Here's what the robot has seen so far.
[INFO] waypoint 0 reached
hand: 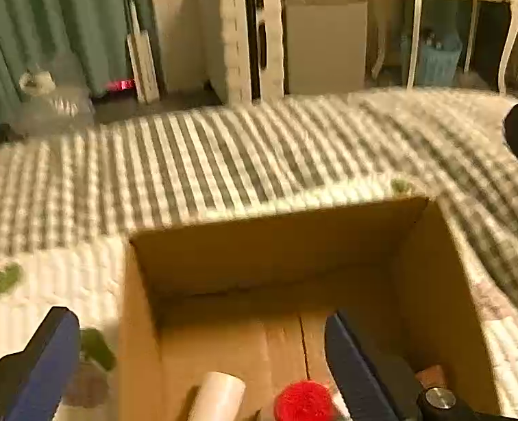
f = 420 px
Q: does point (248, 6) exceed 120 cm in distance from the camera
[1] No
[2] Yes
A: [2]
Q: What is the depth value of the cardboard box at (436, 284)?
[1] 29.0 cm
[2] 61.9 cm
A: [1]
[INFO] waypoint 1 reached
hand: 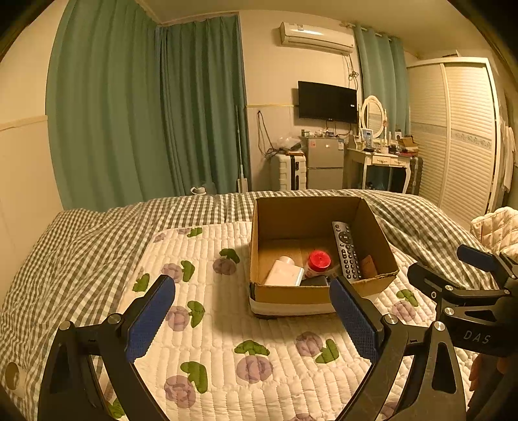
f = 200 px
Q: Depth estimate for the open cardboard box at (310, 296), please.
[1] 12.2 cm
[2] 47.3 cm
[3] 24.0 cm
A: [3]
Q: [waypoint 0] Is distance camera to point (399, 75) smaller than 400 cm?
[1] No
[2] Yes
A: [2]
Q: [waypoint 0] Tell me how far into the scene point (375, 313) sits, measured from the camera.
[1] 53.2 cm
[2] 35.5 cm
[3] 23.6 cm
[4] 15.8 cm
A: [2]
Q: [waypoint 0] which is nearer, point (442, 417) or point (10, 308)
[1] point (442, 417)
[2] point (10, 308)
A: [1]
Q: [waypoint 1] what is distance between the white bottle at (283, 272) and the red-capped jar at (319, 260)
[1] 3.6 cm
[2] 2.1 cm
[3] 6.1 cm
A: [3]
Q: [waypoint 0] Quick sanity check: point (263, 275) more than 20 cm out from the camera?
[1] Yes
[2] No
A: [1]
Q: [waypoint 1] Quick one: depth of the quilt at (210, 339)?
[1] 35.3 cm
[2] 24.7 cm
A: [2]
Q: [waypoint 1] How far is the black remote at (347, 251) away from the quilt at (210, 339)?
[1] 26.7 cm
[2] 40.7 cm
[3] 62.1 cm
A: [1]
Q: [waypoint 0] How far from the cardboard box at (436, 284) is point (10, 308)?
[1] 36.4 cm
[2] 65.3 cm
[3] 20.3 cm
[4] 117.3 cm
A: [1]
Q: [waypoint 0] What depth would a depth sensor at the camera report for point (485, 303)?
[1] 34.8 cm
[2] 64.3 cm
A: [1]
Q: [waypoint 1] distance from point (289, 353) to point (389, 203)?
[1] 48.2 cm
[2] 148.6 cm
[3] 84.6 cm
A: [1]
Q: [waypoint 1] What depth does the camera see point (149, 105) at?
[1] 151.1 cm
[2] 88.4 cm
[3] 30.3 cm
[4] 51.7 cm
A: [1]
